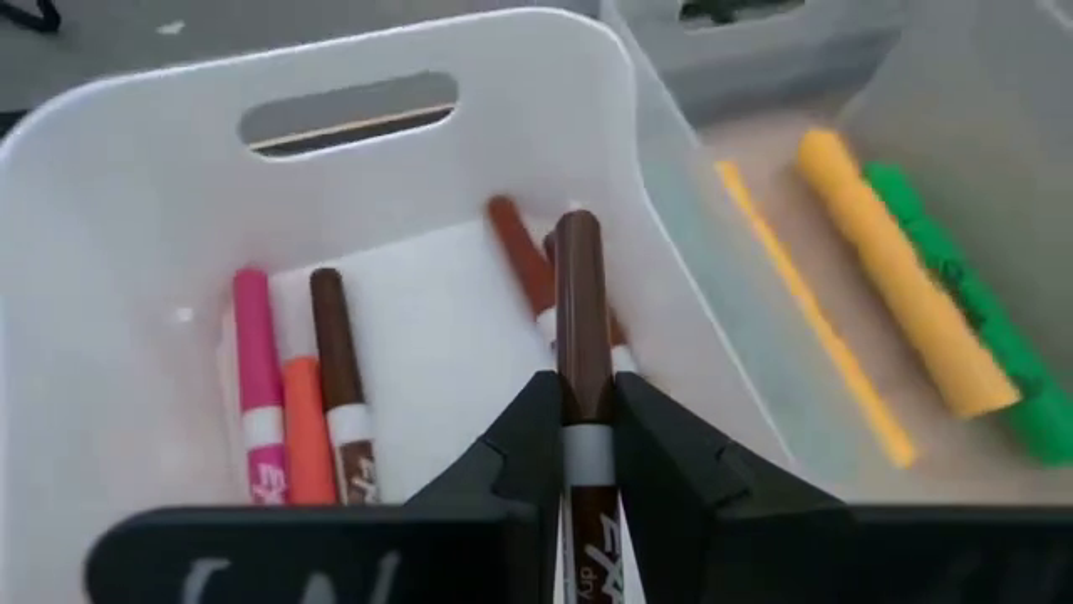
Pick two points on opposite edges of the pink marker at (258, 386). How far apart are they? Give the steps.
Actual size ≈ 1.3 cm
Opposite edges: (239, 388), (282, 384)
Size in pixels = √((282 − 239)² + (388 − 384)²) = 43 px
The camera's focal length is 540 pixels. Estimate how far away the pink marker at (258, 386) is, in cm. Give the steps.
Depth = focal length × actual size / size in pixels = 540 × 1.3 / 43 = 16.3 cm
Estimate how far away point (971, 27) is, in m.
0.20
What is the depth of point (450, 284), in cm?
18.9
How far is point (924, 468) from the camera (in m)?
0.18
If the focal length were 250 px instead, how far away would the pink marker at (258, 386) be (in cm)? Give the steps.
Depth = focal length × actual size / size in pixels = 250 × 1.3 / 43 = 7.6 cm
